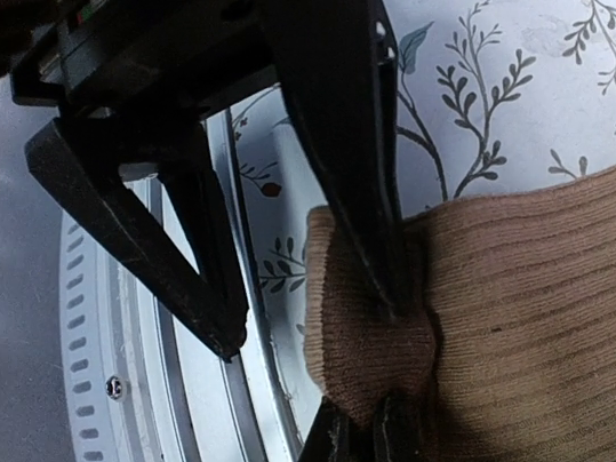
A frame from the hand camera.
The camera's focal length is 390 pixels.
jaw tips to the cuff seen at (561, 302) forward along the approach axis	0.007 meters
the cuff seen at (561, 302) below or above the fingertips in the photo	above
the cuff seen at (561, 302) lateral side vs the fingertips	right
